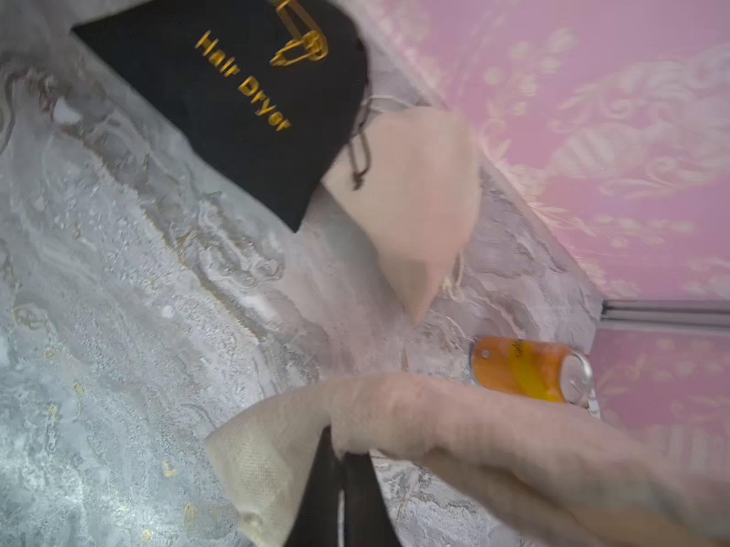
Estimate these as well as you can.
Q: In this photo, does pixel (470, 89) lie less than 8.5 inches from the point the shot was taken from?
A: No.
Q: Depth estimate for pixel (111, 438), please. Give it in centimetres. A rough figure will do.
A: 23 centimetres.
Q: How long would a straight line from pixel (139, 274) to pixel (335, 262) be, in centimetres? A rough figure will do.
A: 19 centimetres.
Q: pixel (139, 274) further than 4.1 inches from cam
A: Yes.
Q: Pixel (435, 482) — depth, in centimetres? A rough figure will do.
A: 39 centimetres.
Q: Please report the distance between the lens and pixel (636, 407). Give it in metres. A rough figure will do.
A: 0.54 metres.
